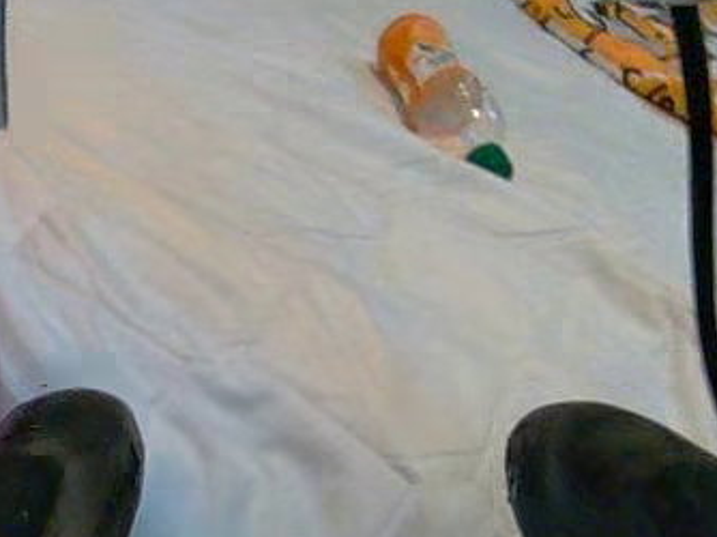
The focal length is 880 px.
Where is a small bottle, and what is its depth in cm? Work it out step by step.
Pixel: (451, 110)
Endpoints: (412, 127), (478, 79)
Size in the image = sqrt((478 - 412)^2 + (127 - 79)^2) = 82 px
Physical size: about 6.2 cm
Depth = focal length * physical size / size in the image = 880 * 6.2 / 82 = 66.5 cm
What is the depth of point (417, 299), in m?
0.475
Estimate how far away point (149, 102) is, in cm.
53.3
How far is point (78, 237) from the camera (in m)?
0.414
